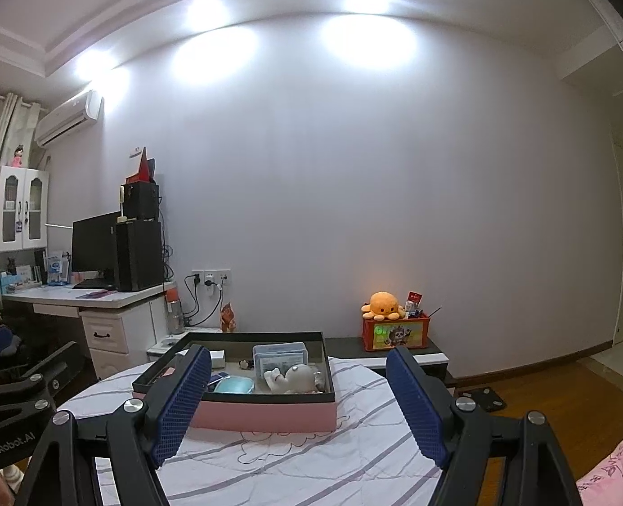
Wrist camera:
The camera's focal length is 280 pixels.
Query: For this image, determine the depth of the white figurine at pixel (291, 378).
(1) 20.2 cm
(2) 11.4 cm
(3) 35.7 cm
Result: 3
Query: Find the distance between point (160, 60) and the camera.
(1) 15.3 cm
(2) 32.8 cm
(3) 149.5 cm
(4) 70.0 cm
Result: 3
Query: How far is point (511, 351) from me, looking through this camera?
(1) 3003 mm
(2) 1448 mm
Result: 2
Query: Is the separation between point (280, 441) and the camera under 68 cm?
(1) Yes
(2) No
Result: 1
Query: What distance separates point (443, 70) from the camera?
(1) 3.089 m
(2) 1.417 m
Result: 2
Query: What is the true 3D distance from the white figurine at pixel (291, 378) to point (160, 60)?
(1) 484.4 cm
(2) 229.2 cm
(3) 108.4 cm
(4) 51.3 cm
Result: 2
